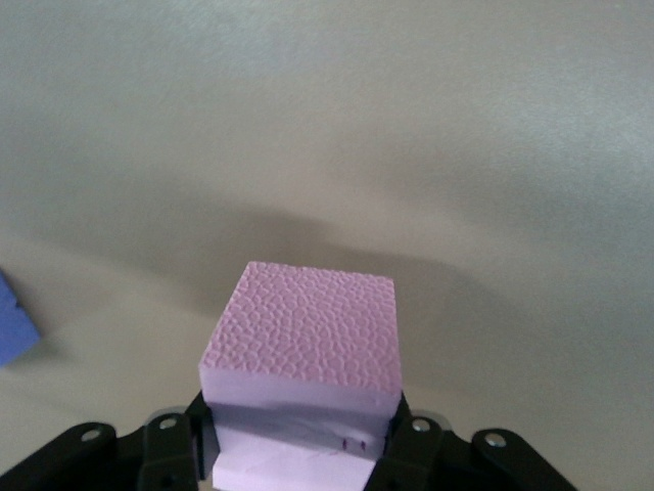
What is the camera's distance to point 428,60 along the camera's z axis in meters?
0.19

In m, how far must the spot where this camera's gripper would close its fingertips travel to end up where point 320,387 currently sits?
0.06

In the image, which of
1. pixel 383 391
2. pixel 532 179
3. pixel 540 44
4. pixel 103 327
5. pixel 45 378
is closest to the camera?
pixel 383 391

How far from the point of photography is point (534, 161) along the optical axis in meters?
0.20

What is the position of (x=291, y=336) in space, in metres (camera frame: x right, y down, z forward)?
(-0.012, 0.028, 0.128)

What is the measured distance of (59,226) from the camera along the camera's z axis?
244 mm

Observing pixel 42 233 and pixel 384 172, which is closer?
pixel 384 172

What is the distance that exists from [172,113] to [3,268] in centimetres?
16.6

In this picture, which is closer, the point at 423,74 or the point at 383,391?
the point at 383,391

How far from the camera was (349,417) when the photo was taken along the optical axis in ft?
0.39

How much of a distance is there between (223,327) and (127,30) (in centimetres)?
16.7

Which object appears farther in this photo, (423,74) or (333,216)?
(333,216)

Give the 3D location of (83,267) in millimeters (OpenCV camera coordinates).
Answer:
(-159, 11, 253)

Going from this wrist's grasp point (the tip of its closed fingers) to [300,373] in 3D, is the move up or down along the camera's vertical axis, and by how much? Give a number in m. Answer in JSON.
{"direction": "up", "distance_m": 0.026}

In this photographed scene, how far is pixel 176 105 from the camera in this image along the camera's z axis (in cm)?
20.8

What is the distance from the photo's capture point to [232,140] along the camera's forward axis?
0.21 meters

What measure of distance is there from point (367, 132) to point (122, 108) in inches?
5.23

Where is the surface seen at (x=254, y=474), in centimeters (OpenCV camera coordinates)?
(-2.6, 7.8, 13.8)

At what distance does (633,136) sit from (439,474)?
0.599 feet

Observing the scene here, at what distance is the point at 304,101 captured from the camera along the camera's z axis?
0.656 feet

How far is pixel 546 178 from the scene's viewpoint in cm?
19.9

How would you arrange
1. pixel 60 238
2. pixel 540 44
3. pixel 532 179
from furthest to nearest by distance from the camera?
1. pixel 60 238
2. pixel 532 179
3. pixel 540 44

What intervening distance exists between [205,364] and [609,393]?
0.812ft

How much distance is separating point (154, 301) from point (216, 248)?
0.198 feet

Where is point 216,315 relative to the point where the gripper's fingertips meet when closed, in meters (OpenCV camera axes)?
(-0.063, -0.020, 0.090)

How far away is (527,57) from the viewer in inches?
7.13

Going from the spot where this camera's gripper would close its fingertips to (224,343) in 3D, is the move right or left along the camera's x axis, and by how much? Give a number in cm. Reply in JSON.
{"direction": "left", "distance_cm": 2.3}
